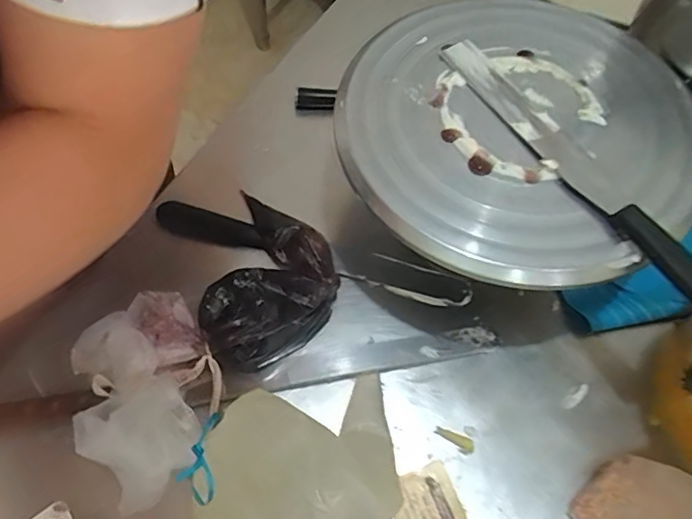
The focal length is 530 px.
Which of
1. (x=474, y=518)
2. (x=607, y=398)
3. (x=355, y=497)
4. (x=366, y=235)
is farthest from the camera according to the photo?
(x=366, y=235)

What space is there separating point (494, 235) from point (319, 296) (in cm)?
15.7

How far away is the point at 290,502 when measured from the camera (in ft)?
1.25

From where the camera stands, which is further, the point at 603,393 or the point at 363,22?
the point at 363,22

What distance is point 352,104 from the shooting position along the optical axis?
0.46 meters

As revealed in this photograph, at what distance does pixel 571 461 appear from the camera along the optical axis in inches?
17.74

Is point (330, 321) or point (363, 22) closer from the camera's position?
point (330, 321)

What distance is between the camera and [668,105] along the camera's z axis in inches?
18.35

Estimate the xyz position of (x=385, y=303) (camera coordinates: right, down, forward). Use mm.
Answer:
(38, 43, 523)

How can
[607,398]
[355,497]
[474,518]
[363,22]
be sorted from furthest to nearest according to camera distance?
[363,22] → [607,398] → [474,518] → [355,497]

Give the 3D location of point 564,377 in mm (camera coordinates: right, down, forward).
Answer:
(194, 105, 487)

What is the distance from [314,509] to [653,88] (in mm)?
458

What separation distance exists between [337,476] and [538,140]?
300 mm

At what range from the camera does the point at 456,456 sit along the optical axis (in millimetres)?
451

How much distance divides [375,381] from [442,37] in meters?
0.32

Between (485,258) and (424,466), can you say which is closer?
(485,258)

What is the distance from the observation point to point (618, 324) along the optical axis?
0.51m

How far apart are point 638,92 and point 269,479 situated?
43.8 cm

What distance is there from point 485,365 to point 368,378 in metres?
0.11

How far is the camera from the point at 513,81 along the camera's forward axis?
0.47 m

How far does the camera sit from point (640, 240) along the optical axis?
38.8 cm

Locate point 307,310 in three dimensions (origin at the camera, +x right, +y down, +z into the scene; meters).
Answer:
(-0.034, 0.044, 0.462)

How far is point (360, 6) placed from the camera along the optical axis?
1.22 meters
